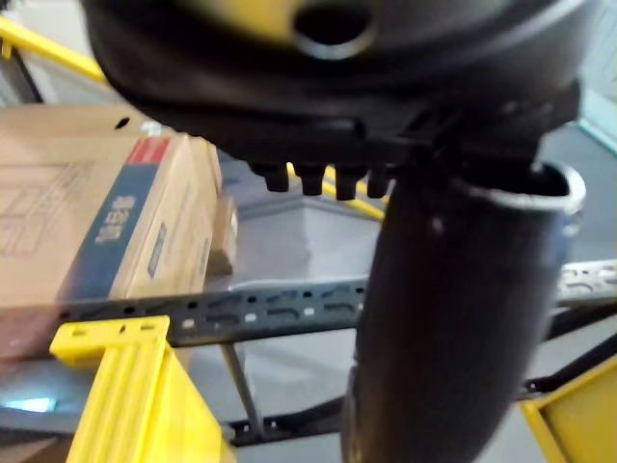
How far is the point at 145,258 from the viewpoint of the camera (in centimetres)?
50.7

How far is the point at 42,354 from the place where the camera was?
0.847 feet

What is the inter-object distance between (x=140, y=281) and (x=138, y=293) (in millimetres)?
22

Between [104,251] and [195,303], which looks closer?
[195,303]

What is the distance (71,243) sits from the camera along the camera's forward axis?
50.3 centimetres

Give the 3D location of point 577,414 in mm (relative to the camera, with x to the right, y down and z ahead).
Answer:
(513, 330, 575)

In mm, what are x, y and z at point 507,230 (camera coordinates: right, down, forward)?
(29, -3, 46)

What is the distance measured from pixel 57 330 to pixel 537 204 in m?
0.37

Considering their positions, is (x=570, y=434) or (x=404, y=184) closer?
(x=404, y=184)

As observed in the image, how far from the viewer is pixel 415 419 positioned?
0.06 m

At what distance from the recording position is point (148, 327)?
0.27m

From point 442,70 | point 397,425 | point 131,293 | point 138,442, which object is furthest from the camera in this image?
point 131,293

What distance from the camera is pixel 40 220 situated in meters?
0.54

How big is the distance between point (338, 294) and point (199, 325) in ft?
0.47

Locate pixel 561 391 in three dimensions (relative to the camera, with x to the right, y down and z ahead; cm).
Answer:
(50.6, 29.9, 61.0)

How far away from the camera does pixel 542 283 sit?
4.7cm

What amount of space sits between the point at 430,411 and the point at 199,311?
0.27 meters

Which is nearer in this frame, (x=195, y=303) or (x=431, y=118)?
(x=431, y=118)

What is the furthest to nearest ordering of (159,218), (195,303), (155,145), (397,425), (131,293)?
(155,145), (159,218), (131,293), (195,303), (397,425)

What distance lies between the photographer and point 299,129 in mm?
50

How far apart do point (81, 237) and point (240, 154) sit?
614 millimetres

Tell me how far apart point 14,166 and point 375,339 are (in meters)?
0.97

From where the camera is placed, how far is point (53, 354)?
25.5cm
